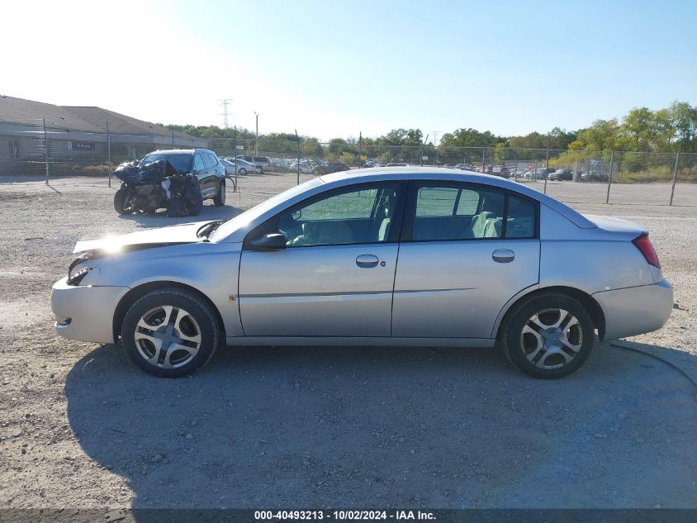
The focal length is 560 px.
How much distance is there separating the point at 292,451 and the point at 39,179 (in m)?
30.2

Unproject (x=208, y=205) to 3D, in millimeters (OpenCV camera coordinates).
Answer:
(-4291, -1722, 17269)

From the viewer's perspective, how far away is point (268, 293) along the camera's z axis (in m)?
4.20

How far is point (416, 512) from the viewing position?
2.81 metres

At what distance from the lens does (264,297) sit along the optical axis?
4.20 meters

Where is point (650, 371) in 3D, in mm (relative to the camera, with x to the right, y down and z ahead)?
(2433, 885, 4537)

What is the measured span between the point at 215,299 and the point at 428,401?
5.65 feet

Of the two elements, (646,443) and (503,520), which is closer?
(503,520)

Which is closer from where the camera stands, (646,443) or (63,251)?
(646,443)

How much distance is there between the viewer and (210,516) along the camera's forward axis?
2747mm

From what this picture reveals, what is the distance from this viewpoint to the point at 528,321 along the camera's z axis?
4.29 m

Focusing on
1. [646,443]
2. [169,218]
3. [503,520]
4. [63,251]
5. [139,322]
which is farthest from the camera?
[169,218]

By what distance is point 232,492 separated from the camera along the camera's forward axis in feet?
9.63

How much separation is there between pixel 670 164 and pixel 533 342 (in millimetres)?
33467

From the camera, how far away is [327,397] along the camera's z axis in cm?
404

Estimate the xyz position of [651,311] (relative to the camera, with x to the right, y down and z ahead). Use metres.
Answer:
(2.36, 0.39, 4.38)

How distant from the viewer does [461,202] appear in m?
4.62

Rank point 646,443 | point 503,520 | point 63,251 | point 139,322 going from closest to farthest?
point 503,520
point 646,443
point 139,322
point 63,251

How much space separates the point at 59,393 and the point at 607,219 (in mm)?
4679

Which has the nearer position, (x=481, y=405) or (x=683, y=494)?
(x=683, y=494)

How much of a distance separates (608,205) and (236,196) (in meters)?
14.0

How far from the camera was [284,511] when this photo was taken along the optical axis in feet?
9.18

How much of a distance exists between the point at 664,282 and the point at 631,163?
2977cm
